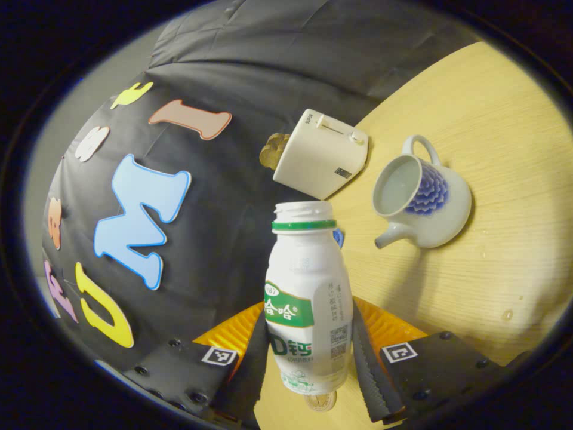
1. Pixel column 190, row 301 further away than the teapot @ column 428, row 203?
Yes
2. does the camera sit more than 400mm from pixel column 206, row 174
Yes
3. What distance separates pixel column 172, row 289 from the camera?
451mm
